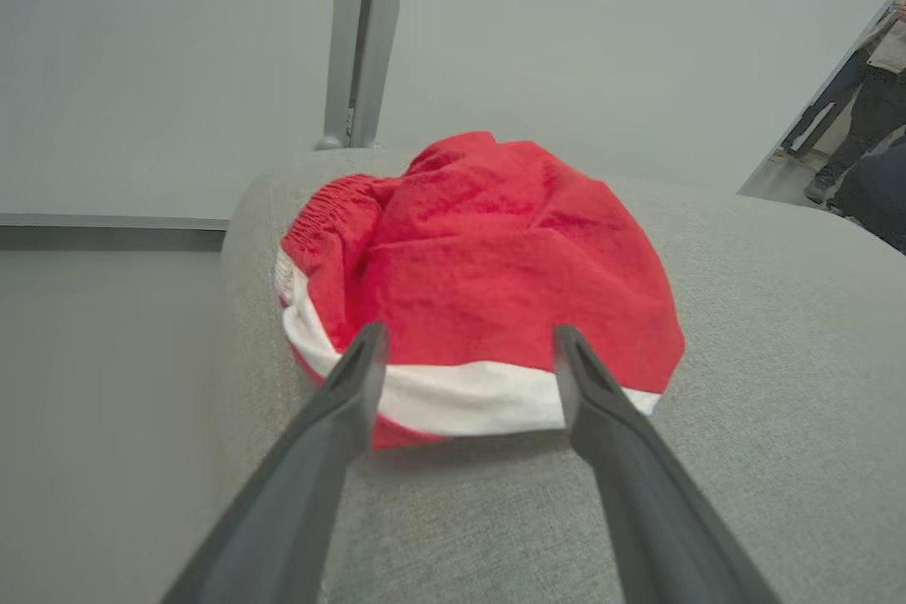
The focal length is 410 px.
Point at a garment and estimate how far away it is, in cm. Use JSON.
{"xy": [477, 250], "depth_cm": 17.3}
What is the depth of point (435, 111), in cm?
64.8
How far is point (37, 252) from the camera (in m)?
0.608
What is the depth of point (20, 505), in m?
0.388
